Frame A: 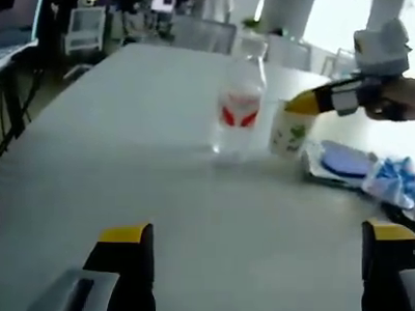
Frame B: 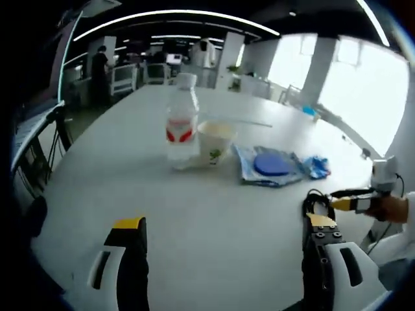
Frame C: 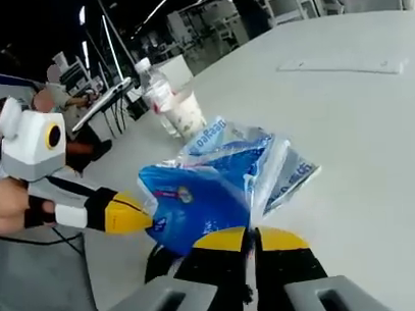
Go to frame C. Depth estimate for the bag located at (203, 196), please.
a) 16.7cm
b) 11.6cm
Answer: a
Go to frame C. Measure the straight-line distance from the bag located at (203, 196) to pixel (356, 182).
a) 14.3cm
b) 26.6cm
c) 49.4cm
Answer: a
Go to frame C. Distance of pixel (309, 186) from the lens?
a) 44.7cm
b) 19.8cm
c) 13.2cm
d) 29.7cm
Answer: b
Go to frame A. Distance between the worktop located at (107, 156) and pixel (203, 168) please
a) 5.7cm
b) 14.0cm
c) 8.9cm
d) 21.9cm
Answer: b
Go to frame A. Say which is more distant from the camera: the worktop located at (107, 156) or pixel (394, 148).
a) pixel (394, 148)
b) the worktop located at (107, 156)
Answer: a
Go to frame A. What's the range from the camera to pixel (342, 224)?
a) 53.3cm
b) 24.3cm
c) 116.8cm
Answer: b
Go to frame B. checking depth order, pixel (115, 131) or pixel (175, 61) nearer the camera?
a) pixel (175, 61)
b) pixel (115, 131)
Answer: b
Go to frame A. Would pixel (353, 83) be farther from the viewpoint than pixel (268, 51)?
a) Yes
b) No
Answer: b
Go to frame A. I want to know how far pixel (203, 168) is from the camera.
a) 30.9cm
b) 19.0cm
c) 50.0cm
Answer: a
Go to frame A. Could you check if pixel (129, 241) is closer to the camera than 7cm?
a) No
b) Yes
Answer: a
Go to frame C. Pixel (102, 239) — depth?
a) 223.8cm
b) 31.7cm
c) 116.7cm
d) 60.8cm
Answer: b
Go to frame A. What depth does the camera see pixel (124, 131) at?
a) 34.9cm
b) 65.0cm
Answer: a
